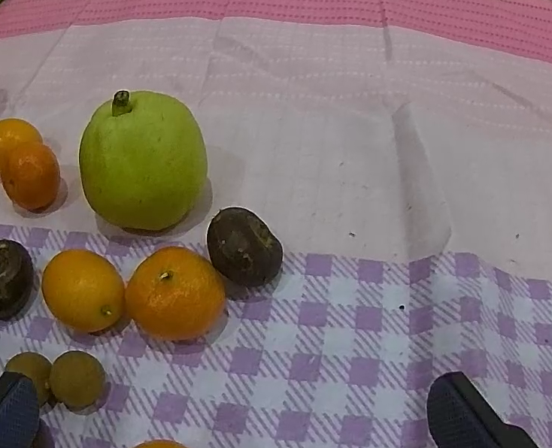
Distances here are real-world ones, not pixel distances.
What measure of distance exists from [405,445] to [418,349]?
4.2 centimetres

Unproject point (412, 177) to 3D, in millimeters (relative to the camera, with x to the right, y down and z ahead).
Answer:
(75, -26, 246)

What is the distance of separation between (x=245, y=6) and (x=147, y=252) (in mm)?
275

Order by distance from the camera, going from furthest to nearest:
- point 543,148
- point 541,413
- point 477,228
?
point 543,148, point 477,228, point 541,413

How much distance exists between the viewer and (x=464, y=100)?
30.0 centimetres

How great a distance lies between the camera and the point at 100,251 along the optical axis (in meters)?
0.223

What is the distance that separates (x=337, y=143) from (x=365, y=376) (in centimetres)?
14.2

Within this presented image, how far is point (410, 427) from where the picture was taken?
169mm

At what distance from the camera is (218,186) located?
0.250 m

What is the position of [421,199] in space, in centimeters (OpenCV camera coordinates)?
(7.6, -1.3, 23.5)

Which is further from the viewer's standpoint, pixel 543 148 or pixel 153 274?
pixel 543 148

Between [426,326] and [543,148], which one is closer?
[426,326]

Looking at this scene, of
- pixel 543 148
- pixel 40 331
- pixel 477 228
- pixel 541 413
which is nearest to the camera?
pixel 541 413

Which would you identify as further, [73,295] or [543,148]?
[543,148]

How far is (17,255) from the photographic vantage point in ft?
0.652

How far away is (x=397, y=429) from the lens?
0.553 ft

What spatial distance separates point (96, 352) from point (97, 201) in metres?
0.070

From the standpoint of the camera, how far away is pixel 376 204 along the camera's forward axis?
0.792 ft

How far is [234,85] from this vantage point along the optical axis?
309 millimetres

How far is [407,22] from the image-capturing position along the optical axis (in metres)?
0.373

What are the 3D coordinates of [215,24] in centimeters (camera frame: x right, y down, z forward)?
(-4.9, -17.2, 36.9)

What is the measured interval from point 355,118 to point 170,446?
0.219m

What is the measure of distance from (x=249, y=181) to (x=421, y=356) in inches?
5.08
